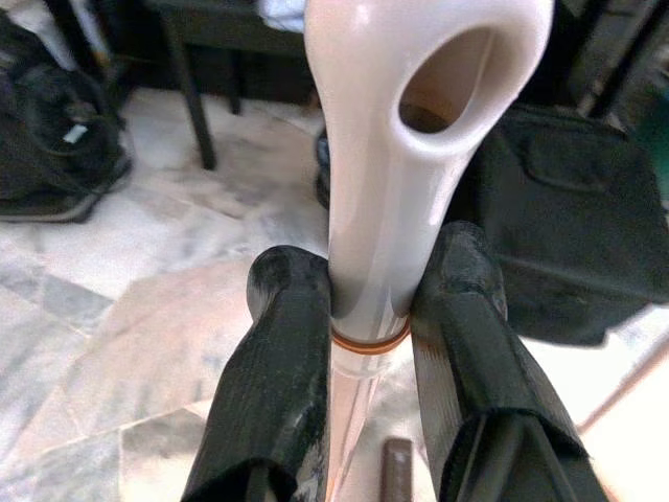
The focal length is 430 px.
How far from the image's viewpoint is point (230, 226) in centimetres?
106.4

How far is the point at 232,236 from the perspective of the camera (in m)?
1.045

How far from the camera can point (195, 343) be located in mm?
886

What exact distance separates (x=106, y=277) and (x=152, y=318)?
0.160 metres

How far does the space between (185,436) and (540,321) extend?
0.720 m

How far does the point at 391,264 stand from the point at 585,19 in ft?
4.445

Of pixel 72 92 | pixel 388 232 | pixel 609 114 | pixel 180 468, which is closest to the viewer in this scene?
pixel 388 232

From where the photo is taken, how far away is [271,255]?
0.102 m

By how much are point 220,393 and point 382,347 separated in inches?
1.93

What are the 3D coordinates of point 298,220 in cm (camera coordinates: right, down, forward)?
(-10.6, -7.3, 108.6)

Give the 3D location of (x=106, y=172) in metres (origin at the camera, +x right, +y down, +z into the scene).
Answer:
(-0.565, -0.185, 1.029)

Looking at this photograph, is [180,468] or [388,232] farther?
[180,468]

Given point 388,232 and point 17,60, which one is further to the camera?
point 17,60

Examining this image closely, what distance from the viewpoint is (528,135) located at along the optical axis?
100.4 cm

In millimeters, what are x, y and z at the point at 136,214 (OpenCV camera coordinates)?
(-511, -85, 1070)

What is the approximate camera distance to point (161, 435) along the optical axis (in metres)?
0.781

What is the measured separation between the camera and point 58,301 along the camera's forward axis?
924 mm

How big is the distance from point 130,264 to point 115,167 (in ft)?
0.838

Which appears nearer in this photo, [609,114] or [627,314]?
[627,314]

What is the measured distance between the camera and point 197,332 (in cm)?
90.0

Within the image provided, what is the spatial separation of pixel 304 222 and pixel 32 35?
0.682 m

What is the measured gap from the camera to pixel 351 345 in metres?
0.104

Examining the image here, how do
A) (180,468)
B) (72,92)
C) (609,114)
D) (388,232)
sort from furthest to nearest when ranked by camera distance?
1. (609,114)
2. (72,92)
3. (180,468)
4. (388,232)
